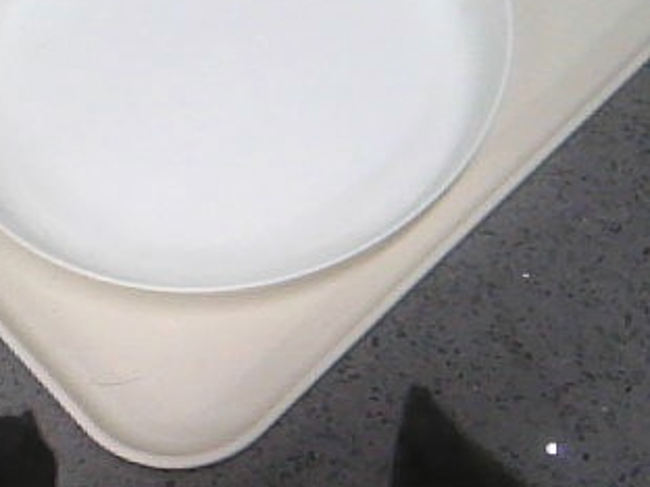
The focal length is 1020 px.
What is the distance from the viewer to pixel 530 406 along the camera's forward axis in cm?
28.5

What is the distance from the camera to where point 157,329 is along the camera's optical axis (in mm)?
295

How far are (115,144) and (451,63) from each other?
0.360ft

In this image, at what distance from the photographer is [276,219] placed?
30.9 centimetres

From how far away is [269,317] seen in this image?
0.296 m

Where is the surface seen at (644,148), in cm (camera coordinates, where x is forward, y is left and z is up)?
(32.1, -9.5, 2.8)

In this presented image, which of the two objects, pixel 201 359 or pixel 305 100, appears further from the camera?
pixel 305 100

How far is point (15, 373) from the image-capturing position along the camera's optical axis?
29.0 centimetres

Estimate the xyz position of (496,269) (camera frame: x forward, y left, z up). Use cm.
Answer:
(30.3, -4.9, -0.8)

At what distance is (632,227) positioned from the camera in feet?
1.013

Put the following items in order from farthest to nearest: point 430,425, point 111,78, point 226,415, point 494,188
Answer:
point 111,78 > point 494,188 > point 226,415 > point 430,425

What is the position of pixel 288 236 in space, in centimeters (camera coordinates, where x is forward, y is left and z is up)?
(30.5, 1.1, 0.2)

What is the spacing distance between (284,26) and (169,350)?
4.71 inches

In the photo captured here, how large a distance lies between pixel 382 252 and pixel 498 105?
56mm

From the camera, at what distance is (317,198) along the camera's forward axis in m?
0.312

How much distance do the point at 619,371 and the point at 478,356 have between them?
0.037m

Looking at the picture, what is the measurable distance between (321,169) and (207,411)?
0.274 ft

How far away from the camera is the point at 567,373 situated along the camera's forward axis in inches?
11.37

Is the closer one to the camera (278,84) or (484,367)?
(484,367)

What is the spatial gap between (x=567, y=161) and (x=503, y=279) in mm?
45

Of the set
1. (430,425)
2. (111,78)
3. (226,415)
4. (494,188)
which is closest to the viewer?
(430,425)

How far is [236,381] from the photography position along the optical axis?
0.287 m

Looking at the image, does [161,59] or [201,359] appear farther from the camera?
[161,59]
